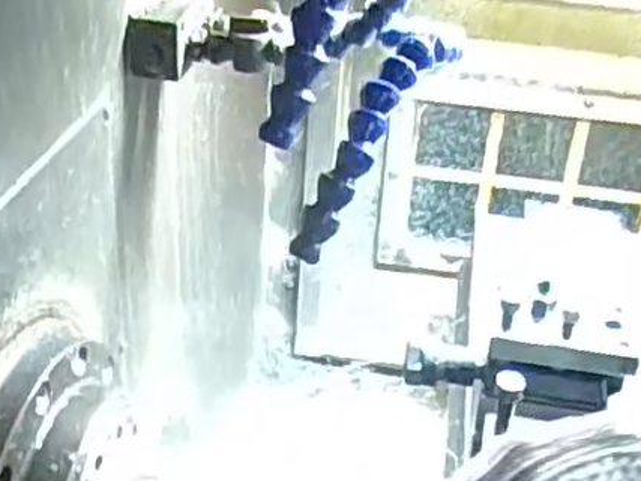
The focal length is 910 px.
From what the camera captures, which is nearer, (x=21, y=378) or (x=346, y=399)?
(x=21, y=378)

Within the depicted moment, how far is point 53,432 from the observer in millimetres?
424

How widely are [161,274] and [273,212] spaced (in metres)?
0.429

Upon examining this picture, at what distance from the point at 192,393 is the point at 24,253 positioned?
42.0cm

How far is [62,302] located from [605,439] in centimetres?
28.5

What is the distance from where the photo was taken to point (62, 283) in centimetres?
48.0

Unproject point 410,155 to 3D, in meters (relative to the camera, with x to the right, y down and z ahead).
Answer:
(0.109, -0.103, 1.099)

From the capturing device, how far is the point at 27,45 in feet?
1.352

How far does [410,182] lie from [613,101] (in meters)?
0.254

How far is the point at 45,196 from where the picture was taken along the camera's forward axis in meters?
0.447

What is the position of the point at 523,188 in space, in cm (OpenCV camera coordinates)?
(24.4, -6.2, 108.9)

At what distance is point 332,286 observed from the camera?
113.9 centimetres

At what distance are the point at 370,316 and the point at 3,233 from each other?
779mm

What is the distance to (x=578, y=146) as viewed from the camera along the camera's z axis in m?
1.060

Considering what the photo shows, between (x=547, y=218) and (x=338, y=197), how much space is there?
70.5 centimetres

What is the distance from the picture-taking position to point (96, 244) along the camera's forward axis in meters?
0.528

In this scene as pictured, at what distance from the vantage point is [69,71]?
0.463 metres

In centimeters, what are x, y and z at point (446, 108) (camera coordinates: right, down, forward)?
(14.8, -15.4, 106.7)

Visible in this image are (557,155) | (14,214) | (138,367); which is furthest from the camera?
(557,155)

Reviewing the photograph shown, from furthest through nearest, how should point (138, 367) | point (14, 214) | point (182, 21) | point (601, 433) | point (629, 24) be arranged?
1. point (629, 24)
2. point (138, 367)
3. point (182, 21)
4. point (14, 214)
5. point (601, 433)

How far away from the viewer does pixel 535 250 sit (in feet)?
3.597

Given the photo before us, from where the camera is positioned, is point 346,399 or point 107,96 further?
point 346,399

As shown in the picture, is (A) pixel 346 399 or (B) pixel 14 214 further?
(A) pixel 346 399
